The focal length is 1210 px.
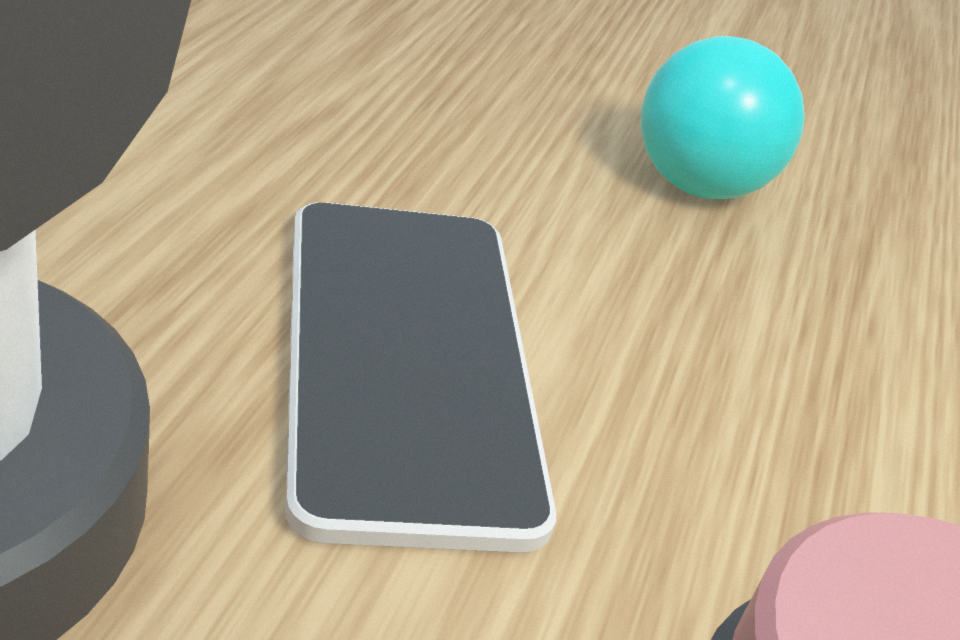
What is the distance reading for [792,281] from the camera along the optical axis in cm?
43.1

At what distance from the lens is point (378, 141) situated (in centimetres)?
45.3

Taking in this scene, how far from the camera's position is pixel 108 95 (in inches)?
7.78

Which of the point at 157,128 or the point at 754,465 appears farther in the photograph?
the point at 157,128

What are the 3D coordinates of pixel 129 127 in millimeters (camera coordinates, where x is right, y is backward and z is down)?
(-59, -204, -33)

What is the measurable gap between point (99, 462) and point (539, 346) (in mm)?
155

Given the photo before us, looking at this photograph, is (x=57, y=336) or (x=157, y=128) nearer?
(x=57, y=336)

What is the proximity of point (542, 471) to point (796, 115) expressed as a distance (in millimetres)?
190

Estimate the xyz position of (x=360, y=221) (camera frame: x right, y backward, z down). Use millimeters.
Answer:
(-39, -394, -32)

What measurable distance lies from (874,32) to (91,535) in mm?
524

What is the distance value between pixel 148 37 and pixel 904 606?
5.63 inches

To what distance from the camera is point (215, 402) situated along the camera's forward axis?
328 mm

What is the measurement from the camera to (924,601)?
6.25 inches

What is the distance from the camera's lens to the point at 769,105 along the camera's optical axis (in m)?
0.43

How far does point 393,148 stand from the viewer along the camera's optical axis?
45.1 centimetres

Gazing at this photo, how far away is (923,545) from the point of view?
0.548 ft

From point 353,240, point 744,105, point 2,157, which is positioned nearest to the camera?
point 2,157
